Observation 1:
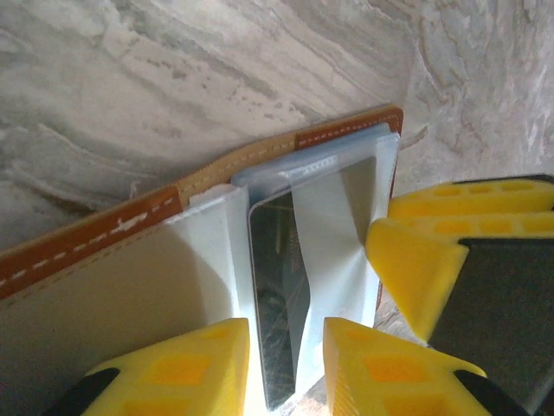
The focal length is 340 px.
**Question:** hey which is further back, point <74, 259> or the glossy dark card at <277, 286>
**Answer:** the glossy dark card at <277, 286>

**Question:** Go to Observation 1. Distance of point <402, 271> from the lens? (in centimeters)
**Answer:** 11.1 centimetres

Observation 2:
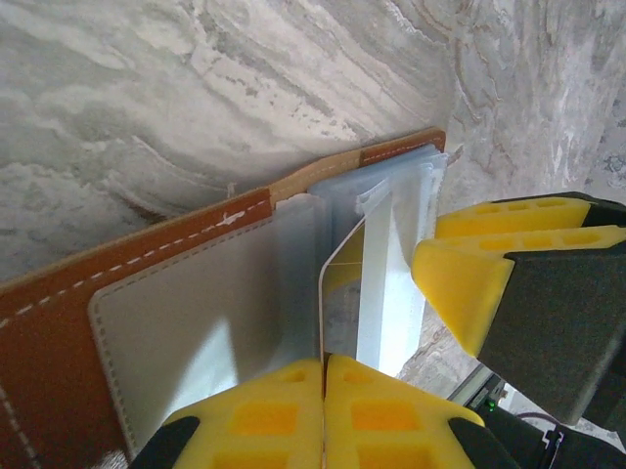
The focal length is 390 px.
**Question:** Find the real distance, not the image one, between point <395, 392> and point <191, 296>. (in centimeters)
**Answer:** 4.3 centimetres

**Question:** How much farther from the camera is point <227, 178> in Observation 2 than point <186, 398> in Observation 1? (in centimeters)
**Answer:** 3.2 centimetres

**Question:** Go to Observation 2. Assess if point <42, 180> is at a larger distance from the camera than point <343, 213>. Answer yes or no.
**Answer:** no

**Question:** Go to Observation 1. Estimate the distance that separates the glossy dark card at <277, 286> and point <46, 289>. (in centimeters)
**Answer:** 5.7 centimetres

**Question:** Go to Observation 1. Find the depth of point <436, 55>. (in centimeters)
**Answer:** 14.3 centimetres

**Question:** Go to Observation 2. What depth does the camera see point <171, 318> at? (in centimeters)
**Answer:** 7.2 centimetres

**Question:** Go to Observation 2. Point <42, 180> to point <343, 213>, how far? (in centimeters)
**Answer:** 5.9 centimetres

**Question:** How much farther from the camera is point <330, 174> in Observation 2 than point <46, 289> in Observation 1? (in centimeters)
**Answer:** 4.6 centimetres

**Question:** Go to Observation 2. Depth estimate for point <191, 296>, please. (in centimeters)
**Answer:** 7.4 centimetres

